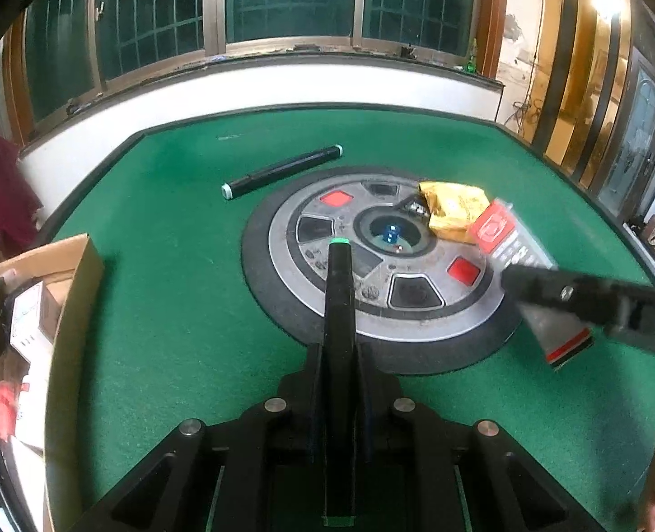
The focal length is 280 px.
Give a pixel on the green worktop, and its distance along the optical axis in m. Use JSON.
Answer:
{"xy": [163, 338], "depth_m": 0.133}

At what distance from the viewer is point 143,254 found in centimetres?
18.0

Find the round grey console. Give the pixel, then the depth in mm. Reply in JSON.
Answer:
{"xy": [380, 310], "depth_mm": 151}

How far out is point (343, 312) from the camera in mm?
121

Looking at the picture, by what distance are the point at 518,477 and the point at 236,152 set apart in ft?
1.20

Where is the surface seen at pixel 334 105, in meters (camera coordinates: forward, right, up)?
(0.479, 0.012, 0.315)

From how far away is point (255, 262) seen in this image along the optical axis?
0.18 metres

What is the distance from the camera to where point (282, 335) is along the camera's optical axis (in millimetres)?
139

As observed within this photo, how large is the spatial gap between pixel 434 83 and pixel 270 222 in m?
1.19

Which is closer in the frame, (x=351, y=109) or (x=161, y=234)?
(x=161, y=234)

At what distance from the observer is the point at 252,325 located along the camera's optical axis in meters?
0.14

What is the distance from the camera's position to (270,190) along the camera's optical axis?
0.790 ft

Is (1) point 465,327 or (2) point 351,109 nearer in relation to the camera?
(1) point 465,327

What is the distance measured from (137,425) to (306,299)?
118mm

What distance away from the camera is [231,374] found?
0.12m

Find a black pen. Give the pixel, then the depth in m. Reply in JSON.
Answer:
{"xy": [339, 319], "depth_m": 0.118}

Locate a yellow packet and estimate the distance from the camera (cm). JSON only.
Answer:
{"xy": [455, 209], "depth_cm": 18.9}

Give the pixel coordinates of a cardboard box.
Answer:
(71, 292)

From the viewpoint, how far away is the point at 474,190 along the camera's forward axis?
8.22 inches

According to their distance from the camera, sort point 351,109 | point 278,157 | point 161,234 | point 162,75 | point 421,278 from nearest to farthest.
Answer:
point 421,278 < point 161,234 < point 278,157 < point 351,109 < point 162,75

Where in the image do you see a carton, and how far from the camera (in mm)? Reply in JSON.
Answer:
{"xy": [511, 243], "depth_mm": 119}

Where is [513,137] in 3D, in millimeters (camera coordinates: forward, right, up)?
(472, 417, 298)

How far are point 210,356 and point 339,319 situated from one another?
0.229 feet
